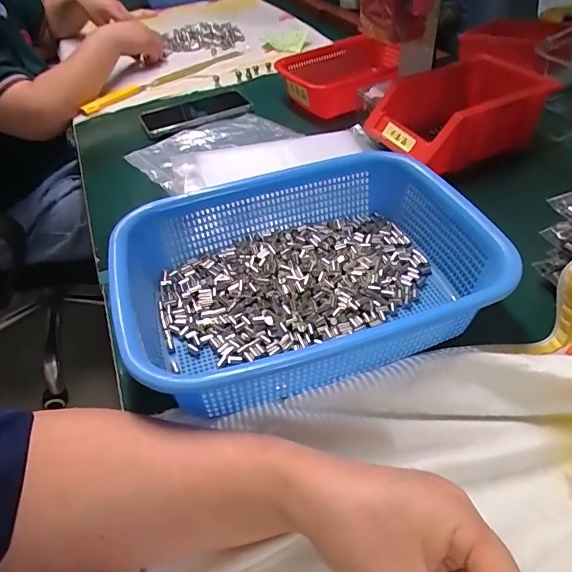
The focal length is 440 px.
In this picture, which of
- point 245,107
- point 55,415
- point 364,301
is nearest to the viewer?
point 55,415

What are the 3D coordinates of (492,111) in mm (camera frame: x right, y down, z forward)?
(218, -184, 461)

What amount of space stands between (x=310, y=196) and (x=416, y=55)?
10.71 inches

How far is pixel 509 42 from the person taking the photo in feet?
2.083

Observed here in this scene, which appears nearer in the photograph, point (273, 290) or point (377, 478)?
point (377, 478)

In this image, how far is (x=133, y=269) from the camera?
15.44 inches

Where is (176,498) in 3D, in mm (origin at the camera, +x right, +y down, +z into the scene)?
(-58, 113, 237)

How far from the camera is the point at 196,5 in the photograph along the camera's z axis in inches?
44.64

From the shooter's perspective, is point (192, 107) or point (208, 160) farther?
point (192, 107)

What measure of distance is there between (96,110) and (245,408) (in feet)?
2.042

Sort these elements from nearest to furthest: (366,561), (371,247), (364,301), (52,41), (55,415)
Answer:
(366,561) → (55,415) → (364,301) → (371,247) → (52,41)

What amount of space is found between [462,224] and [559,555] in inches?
9.08

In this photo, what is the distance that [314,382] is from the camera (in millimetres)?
316

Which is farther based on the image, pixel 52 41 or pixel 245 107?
pixel 52 41

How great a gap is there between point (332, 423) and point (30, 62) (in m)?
0.935

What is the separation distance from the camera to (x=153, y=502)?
0.239 m

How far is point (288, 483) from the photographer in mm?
226

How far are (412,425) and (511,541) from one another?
8.1 centimetres

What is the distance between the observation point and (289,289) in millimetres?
380

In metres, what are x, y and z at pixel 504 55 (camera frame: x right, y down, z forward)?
(0.313, -0.331, 0.626)

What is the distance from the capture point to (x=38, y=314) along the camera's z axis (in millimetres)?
1257

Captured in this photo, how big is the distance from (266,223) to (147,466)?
0.256 m

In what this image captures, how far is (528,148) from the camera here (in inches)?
22.14
